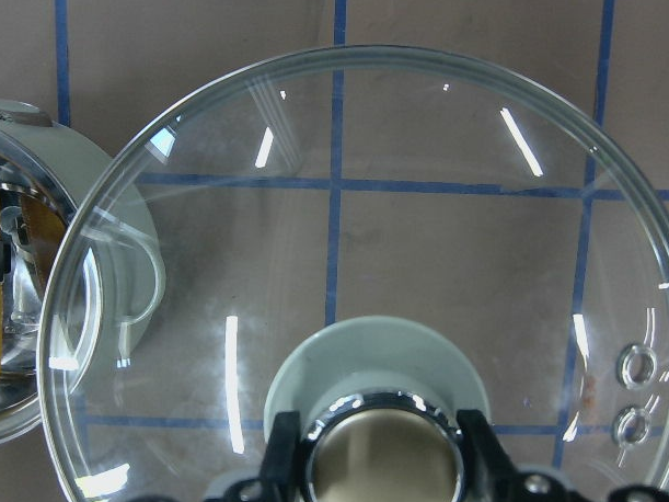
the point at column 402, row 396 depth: 13.5 cm
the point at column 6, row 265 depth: 37.1 cm
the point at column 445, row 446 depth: 12.9 cm
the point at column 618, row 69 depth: 44.5 cm
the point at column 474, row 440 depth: 13.5 cm
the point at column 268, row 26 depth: 44.0 cm
